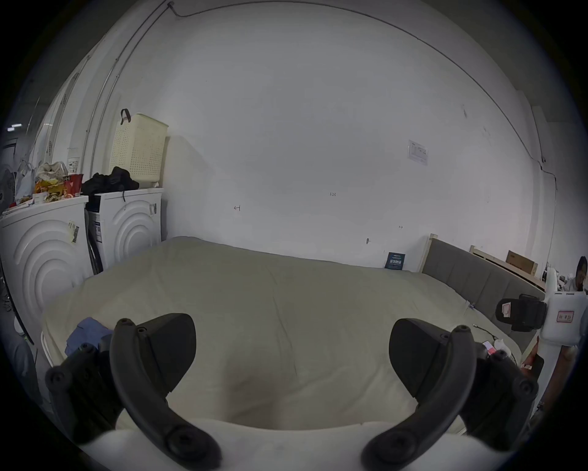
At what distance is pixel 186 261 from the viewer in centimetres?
78.7

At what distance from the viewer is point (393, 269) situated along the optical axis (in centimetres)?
128.9

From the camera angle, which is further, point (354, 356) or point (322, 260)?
point (322, 260)

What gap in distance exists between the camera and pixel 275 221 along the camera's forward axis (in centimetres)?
119.4

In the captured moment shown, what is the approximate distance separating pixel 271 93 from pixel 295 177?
67.1 centimetres

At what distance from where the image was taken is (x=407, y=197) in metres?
1.153

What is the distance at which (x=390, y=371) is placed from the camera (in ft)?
1.144

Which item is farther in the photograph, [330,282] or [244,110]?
[244,110]

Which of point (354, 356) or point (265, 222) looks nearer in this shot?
point (354, 356)

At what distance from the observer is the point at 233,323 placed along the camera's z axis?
477 mm

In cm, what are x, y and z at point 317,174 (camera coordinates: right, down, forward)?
(15.5, -41.9, 112.3)

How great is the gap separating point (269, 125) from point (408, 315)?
4.499 ft

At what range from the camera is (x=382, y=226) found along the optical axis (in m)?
1.209

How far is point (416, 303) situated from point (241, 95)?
5.730ft

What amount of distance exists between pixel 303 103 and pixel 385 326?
4.552 feet

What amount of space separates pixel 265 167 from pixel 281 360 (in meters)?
1.089

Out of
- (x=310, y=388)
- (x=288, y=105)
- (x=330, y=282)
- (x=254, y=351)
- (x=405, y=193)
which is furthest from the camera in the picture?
(x=405, y=193)

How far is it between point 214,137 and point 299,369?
139.4cm

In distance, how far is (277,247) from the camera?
123.5cm

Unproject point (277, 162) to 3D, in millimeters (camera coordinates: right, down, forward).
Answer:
(-114, -498, 1102)

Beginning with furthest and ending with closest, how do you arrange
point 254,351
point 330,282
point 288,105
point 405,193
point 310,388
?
1. point 405,193
2. point 288,105
3. point 330,282
4. point 254,351
5. point 310,388

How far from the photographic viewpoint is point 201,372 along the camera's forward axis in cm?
28.3

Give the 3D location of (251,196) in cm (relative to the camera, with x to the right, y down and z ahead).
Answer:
(-29.6, -27.7, 115.3)
